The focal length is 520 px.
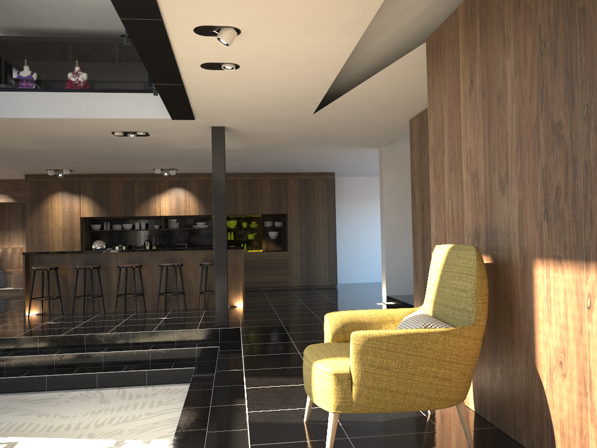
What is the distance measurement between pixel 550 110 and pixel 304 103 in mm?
3699

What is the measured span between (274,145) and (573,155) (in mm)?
6471

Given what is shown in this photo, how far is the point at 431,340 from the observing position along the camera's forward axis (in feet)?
8.67

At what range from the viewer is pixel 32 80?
26645 mm

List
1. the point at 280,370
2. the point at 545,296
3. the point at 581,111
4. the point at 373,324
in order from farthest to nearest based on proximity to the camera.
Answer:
the point at 280,370, the point at 373,324, the point at 545,296, the point at 581,111

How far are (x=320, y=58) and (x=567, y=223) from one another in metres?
2.71

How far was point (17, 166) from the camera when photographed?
10128 millimetres

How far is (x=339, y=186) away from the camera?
13.1 meters

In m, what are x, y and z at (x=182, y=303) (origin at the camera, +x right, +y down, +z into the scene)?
(-1.99, 1.24, 8.84)

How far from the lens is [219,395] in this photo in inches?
175

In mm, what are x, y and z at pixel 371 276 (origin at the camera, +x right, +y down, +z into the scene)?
(1856, 1159, 13116)

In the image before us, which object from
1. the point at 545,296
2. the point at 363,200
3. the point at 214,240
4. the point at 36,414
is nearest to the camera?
the point at 545,296

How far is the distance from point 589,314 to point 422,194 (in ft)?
14.0

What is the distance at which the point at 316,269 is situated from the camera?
12.1 metres

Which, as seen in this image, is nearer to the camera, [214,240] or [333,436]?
[333,436]

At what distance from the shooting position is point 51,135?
729 cm

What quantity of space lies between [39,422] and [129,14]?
12.6 ft

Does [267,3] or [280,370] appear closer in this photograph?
[267,3]

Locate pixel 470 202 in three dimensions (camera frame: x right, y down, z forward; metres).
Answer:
(1.12, -0.18, 3.35)

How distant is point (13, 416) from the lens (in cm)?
513

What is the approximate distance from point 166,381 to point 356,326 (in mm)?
3670

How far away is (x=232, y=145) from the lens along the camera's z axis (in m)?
8.41
